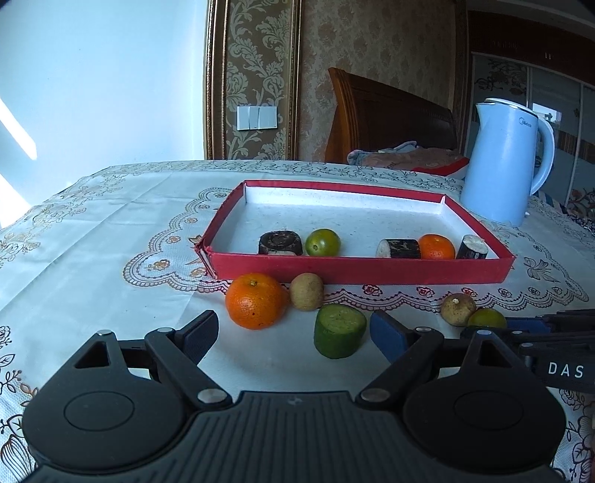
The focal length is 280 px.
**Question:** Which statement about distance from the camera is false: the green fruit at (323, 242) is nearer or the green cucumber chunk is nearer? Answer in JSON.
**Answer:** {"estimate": "the green fruit is nearer"}

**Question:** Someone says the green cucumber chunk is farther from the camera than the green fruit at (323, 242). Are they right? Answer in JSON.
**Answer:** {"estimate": "no"}

